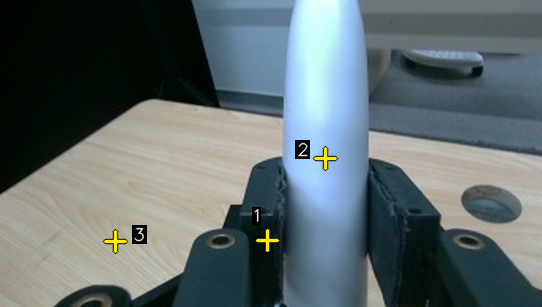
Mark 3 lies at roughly 0.353 m from the camera.
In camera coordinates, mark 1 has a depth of 0.073 m.
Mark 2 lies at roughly 0.087 m from the camera.
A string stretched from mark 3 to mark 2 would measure 0.328 m.
